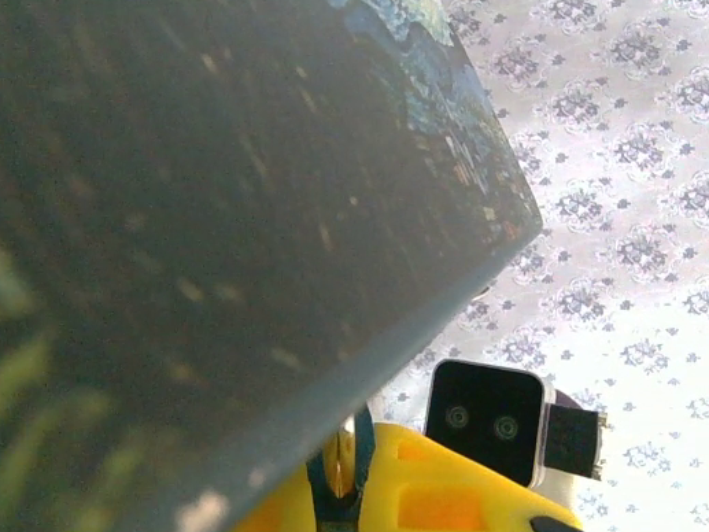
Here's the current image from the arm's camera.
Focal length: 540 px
Query: how far is it the spot at column 531, row 148 to the spot at column 528, row 513
Give it in centimeters. Just the number.
Result: 64.0
Query: Is the spot at column 554, row 33 more than 100 centimeters from where the picture was taken?
Result: No.
Query: Is the spot at column 528, row 513 nearer to the camera than the spot at column 591, row 299, or the other way round?
Result: spot at column 528, row 513
Query: Is it the spot at column 446, row 425 or the spot at column 531, row 148 that's farther from the camera?
Result: spot at column 531, row 148
